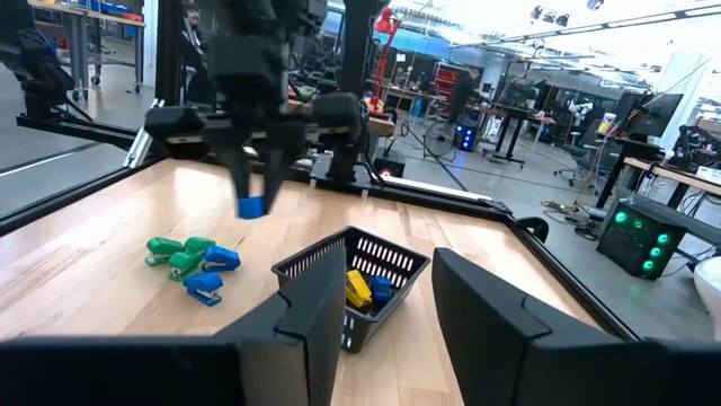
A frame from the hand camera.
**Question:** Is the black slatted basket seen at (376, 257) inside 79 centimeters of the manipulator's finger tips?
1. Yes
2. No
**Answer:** 1

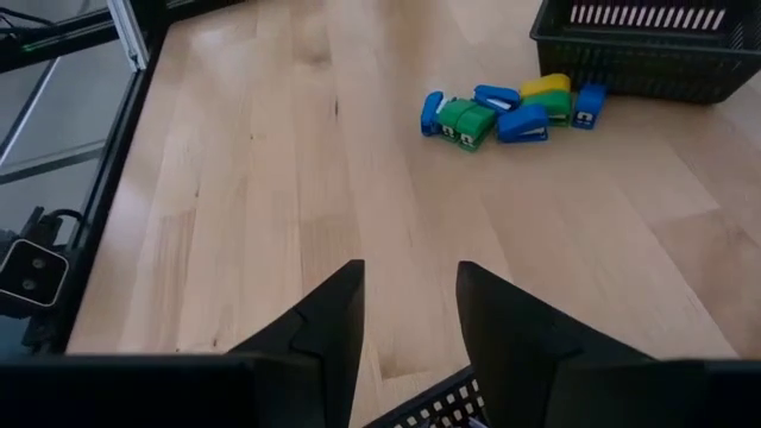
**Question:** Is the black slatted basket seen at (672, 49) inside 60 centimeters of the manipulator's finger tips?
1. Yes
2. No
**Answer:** 1

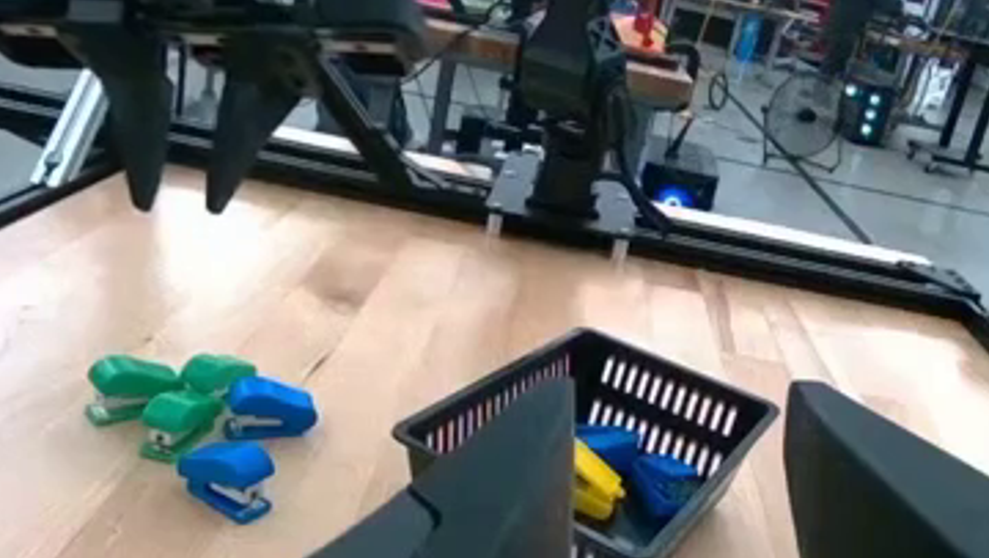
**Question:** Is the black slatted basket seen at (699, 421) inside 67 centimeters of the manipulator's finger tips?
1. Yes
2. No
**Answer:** 1

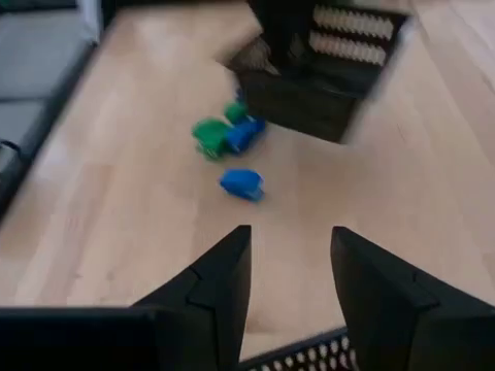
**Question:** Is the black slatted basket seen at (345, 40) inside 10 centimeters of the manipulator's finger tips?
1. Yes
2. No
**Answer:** 2

